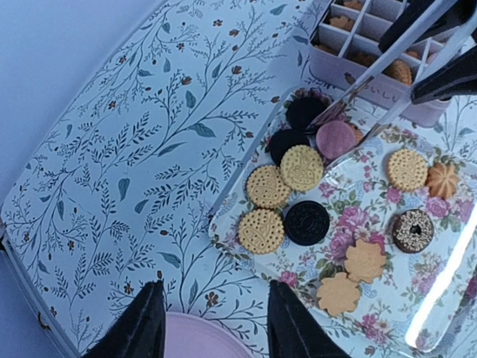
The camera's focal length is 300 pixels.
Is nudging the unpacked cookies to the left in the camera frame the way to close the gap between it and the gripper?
yes
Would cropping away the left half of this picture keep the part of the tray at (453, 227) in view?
yes
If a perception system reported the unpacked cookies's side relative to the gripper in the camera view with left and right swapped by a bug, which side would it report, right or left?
left
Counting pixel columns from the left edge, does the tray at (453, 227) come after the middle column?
yes
